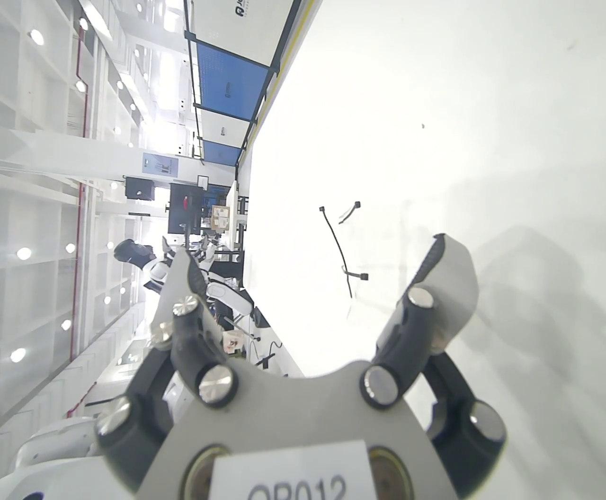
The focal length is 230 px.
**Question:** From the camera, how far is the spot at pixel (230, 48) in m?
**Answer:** 2.6 m

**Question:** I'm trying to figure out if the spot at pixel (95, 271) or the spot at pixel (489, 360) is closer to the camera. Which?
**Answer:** the spot at pixel (489, 360)

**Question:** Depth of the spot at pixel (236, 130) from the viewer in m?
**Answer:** 4.3 m

